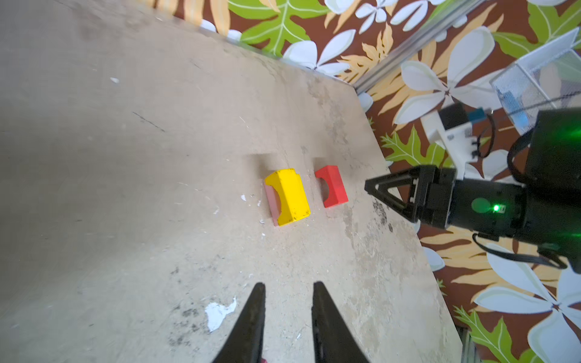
Query: How far away does the surface at (x=65, y=53) sit from the point where this was shot? Reply in plain English.
Result: Roughly 17.8 cm from the viewpoint.
Query: Work out how far the surface at (x=170, y=49) is from the camera's viewpoint. Reply in plain English.
Result: 24.8 cm or so.
Query: Could you estimate how far the surface at (x=519, y=127) is from the camera? Reply in plain English.
Result: It's 40.8 cm away.
Query: depth from camera for the surface at (x=402, y=261)
Reply in plain English.
Result: 45.1 cm, roughly.
Query: How far is the surface at (x=62, y=109) from where the picture was taken? Reply in plain English.
Result: I'd estimate 16.4 cm.
Query: i need the depth for the surface at (x=165, y=288)
Reply in plain English.
Result: Its depth is about 16.8 cm.
